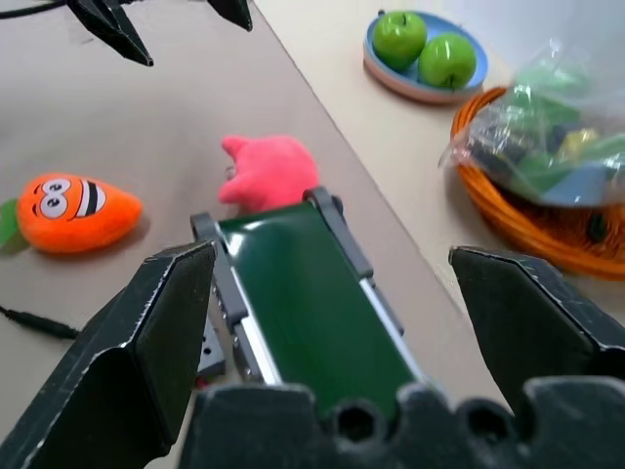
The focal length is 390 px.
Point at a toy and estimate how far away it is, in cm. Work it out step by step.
Pixel: (274, 166)
Edge pixels: (236, 174), (318, 172)
Span in pixels = sqrt((318 - 236)**2 + (174 - 172)**2) = 82 px
Real span ~ 8.1 cm
Depth = focal length * real span / span in pixels = 390 * 8.1 / 82 = 38.5 cm
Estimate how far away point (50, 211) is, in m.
0.28
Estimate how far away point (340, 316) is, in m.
0.26
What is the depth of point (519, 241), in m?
0.35
